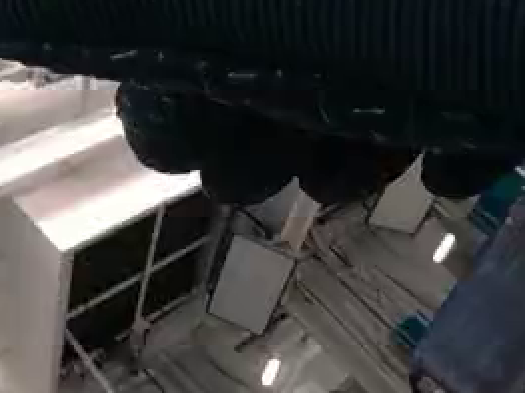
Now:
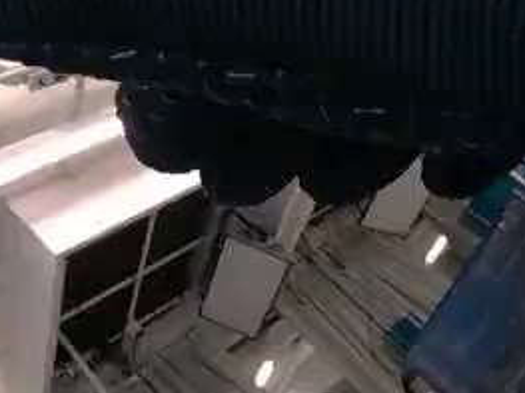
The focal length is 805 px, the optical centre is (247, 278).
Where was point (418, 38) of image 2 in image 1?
on the gripper
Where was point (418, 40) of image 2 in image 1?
on the gripper
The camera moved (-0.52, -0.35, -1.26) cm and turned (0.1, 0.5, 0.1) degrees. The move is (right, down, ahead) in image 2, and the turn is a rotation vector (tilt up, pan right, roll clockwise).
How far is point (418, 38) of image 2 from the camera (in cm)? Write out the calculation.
Match in image 1: it moves with the camera, so can't triangulate
Estimated depth: about 6.2 cm
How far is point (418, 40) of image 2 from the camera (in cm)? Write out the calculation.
Match in image 1: it moves with the camera, so can't triangulate
Estimated depth: about 6.3 cm
